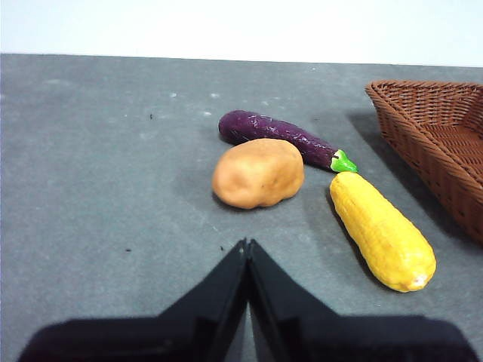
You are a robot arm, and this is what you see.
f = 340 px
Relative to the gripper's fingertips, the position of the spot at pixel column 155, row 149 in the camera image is higher.
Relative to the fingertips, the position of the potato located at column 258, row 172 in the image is higher.
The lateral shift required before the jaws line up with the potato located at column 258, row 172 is 1 cm to the right.
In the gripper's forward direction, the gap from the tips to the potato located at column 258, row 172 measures 15 cm.
